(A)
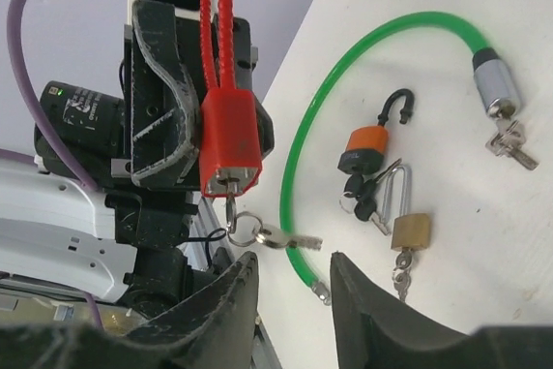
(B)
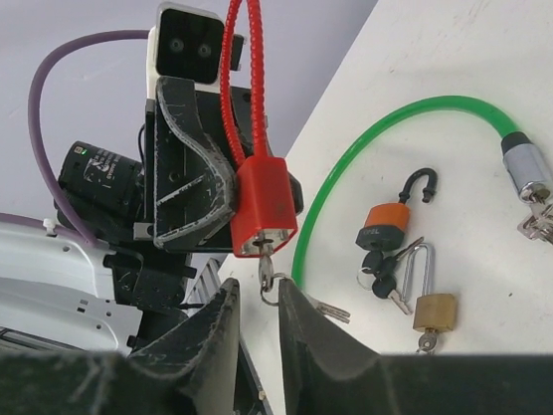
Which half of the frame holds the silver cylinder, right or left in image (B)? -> right
